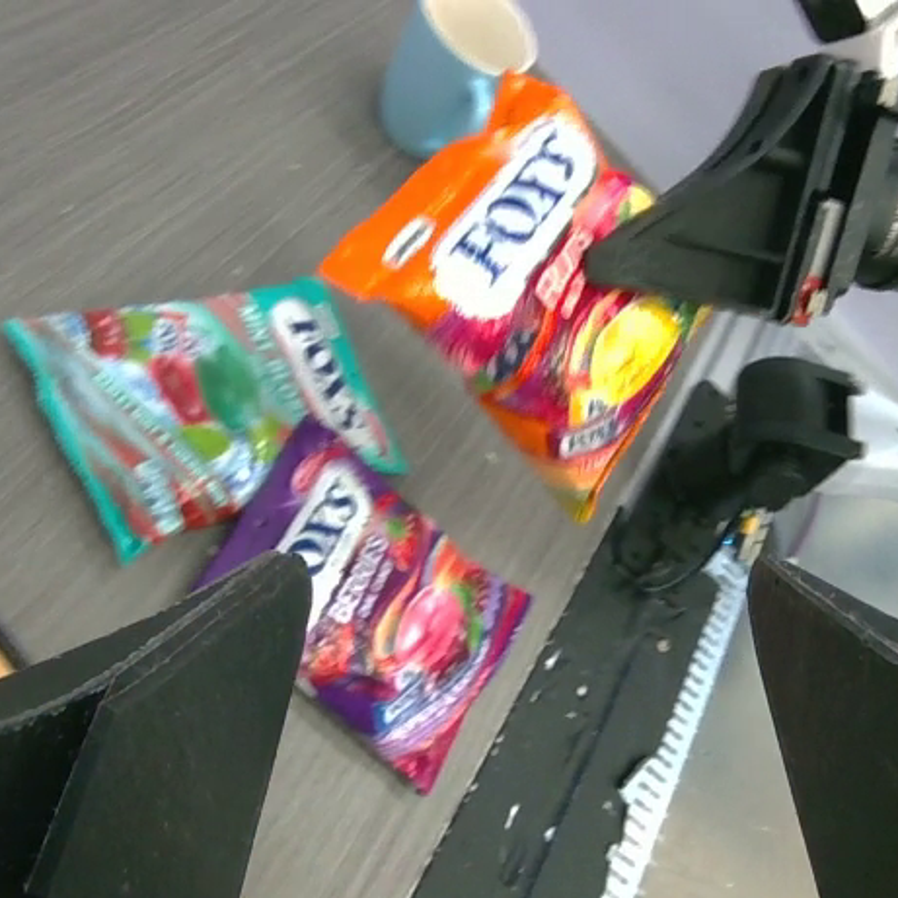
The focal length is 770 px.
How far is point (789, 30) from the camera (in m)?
0.610
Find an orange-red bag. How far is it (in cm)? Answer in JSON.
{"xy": [474, 248], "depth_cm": 26.9}
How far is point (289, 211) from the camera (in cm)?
48.5
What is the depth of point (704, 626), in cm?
55.6
